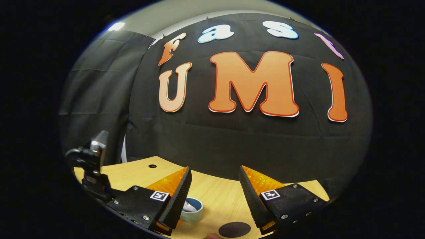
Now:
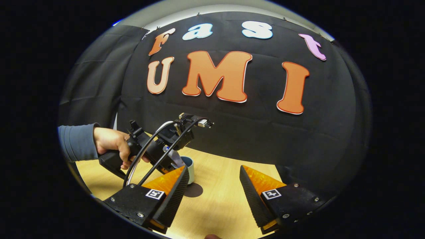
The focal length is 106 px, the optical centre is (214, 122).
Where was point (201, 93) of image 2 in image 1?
[236, 107]
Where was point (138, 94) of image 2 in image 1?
[149, 112]
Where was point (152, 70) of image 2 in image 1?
[165, 82]
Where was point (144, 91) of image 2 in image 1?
[157, 109]
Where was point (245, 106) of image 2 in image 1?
[296, 121]
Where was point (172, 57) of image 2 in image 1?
[189, 63]
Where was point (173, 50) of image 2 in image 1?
[188, 56]
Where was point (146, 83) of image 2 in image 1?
[158, 98]
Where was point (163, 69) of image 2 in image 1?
[178, 79]
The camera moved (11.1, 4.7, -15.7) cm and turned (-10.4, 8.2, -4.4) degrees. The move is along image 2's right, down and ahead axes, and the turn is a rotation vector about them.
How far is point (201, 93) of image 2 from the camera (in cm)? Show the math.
Same point in image 1: (236, 107)
Lens distortion: too large to triangulate
Depth ~ 54.9 cm
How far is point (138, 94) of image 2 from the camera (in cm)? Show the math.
Same point in image 1: (149, 112)
Lens distortion: too large to triangulate
Depth ~ 68.7 cm
